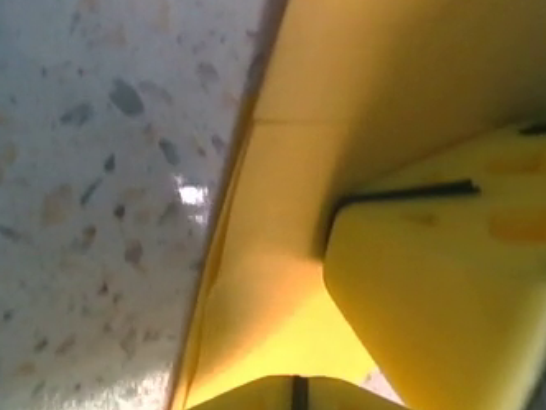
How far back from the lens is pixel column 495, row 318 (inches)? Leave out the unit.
3.0
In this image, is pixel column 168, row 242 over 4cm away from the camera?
yes
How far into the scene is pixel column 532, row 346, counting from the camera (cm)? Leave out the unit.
7.5
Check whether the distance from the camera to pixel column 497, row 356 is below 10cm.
yes
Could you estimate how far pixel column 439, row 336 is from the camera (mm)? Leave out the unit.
85
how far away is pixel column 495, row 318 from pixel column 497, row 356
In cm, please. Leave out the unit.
0.5
